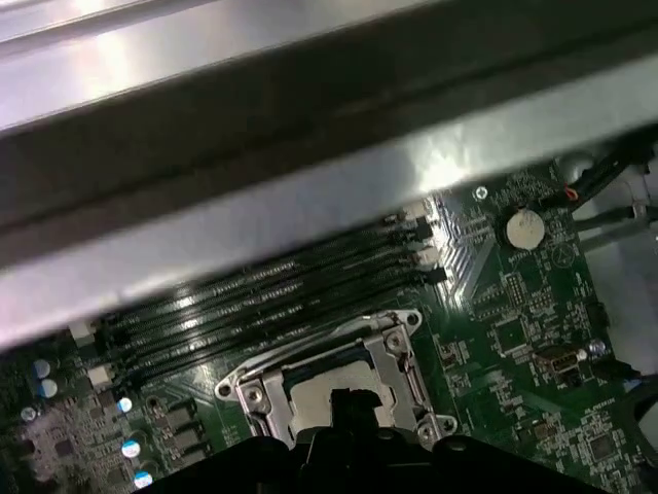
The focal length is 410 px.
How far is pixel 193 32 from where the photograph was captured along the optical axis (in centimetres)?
20.7

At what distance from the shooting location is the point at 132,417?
7.22 inches

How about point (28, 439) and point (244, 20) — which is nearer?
point (28, 439)

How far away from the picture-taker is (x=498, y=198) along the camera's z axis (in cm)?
20.0

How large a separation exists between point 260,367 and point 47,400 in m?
0.095

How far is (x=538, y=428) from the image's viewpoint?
20.4 cm

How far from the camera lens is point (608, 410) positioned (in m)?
0.210

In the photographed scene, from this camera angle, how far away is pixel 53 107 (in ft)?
0.657

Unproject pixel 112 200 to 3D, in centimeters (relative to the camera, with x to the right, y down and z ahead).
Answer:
(-2.1, -0.5, 3.9)

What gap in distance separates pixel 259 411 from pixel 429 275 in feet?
0.324

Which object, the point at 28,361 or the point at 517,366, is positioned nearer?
the point at 28,361

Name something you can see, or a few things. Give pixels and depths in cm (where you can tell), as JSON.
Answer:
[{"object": "cpu", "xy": [307, 400], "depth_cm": 18.5}, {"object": "thin wire lever", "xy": [294, 347]}]

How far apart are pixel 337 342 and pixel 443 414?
65mm

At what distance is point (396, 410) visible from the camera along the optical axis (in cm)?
18.9

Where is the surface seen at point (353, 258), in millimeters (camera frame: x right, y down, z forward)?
(12, 3, 191)

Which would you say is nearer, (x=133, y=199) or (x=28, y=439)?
(x=133, y=199)

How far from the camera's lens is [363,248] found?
0.191 metres
